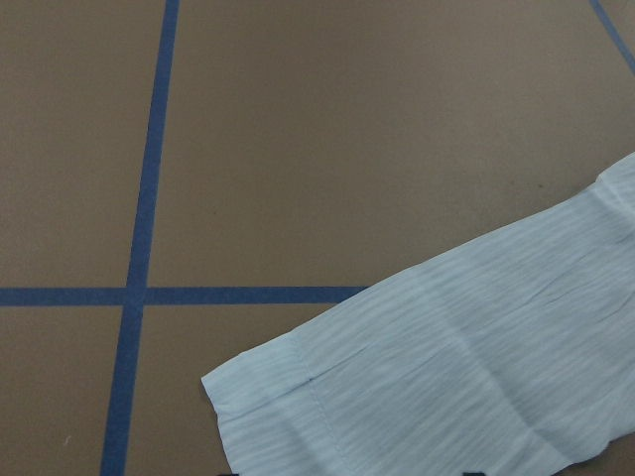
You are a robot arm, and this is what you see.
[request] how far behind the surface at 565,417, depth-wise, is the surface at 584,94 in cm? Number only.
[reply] 13.7
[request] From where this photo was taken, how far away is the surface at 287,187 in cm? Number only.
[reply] 28.1
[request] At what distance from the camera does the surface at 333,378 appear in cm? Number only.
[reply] 22.9
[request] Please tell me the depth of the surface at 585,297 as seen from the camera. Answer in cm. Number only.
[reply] 27.6
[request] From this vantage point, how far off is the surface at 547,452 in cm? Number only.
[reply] 22.7
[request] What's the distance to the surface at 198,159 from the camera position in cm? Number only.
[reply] 28.1
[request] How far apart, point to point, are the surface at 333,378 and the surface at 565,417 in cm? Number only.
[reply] 12.2
